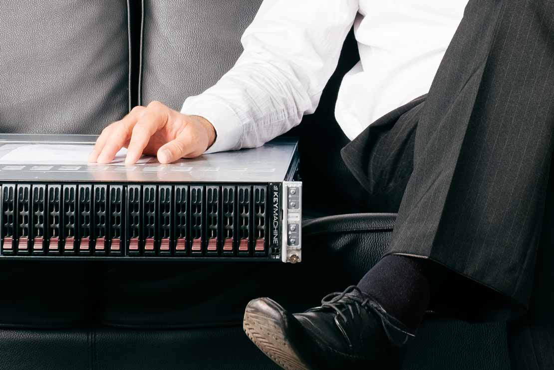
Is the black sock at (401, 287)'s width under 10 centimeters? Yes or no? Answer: yes
